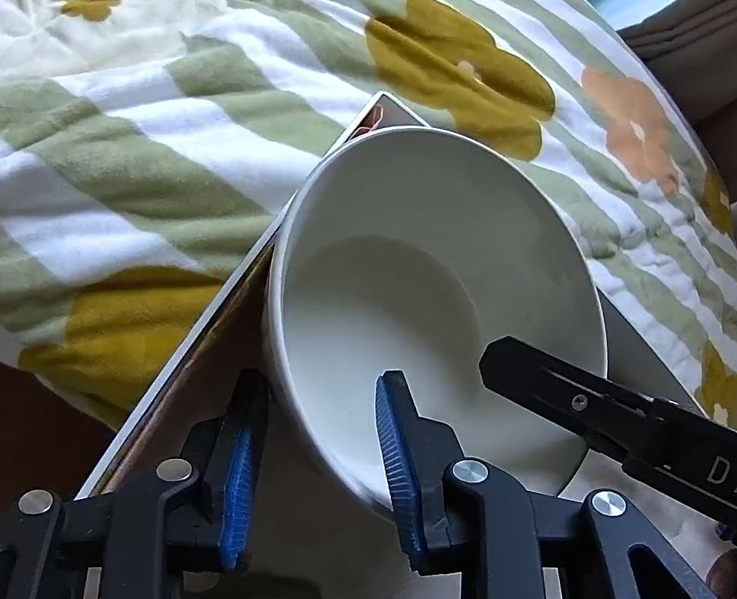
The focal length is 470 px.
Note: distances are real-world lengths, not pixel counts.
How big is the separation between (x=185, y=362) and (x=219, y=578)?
7.1 centimetres

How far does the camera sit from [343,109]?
0.403m

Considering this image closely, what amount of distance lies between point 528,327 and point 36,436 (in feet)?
2.450

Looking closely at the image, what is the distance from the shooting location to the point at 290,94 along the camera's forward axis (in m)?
0.383

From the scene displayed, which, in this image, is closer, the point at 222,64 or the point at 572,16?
the point at 222,64

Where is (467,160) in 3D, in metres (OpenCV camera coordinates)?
(0.030, -0.040, 0.131)

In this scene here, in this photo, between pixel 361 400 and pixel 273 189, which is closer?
pixel 361 400

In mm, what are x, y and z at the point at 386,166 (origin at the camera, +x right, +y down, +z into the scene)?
(5, -36, 123)

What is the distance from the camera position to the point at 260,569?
0.119m

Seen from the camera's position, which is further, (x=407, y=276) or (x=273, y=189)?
(x=273, y=189)

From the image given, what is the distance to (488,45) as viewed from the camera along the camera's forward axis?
1.748 ft

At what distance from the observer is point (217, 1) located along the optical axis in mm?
373

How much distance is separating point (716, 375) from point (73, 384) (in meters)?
0.902

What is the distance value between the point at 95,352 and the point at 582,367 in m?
0.303

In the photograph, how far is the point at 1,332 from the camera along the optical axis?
27.6cm

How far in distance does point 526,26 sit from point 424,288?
662mm

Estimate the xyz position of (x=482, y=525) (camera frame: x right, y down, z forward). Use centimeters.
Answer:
(1.9, 3.6, 6.7)

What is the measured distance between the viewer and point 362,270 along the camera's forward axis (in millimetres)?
147

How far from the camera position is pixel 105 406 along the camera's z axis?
321 mm

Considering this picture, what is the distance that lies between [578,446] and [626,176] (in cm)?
65.0

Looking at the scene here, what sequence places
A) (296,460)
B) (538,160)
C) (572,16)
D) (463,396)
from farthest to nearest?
1. (572,16)
2. (538,160)
3. (463,396)
4. (296,460)

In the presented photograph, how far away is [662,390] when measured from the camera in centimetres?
18.9

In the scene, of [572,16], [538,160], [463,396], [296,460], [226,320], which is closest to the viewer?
[226,320]
